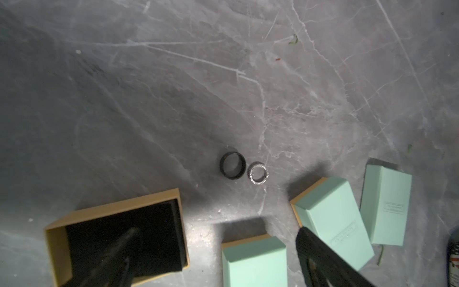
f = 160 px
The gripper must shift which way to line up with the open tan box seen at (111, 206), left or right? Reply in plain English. Left, no doubt.
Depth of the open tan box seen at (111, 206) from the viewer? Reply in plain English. 11.5 centimetres.
